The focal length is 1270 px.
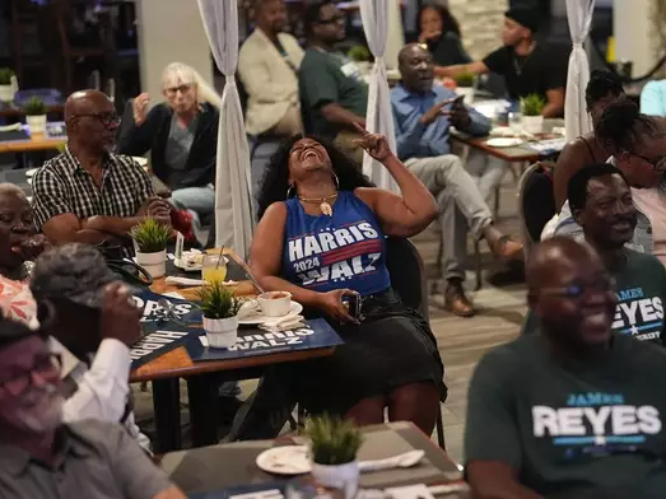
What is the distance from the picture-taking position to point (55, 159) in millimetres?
4813

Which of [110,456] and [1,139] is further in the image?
[1,139]

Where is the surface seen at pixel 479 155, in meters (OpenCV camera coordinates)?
(0.86, -0.55, 7.50)

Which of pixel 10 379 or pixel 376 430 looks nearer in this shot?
pixel 10 379

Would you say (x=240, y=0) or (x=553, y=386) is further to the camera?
(x=240, y=0)

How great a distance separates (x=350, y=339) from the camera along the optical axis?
13.7ft

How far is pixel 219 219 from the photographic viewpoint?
19.5ft

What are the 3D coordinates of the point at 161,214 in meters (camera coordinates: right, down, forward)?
(-0.64, -0.13, 4.73)

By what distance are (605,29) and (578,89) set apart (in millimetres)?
7302

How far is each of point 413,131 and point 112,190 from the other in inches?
93.3

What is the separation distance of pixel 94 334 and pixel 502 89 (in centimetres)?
590

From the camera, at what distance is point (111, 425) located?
259cm

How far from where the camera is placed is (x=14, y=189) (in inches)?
151

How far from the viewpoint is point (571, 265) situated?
8.86ft

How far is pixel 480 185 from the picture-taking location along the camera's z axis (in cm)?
751

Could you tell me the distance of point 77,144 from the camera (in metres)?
4.83

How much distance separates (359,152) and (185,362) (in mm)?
3460

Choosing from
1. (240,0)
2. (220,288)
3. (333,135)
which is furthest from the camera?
(240,0)

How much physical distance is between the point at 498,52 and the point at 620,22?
3.06 metres

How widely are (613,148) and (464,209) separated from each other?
7.34 feet

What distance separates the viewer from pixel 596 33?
12.7 meters

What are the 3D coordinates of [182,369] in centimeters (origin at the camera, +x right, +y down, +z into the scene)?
(-41, 33, 346)

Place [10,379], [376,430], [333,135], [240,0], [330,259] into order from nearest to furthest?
[10,379] < [376,430] < [330,259] < [333,135] < [240,0]
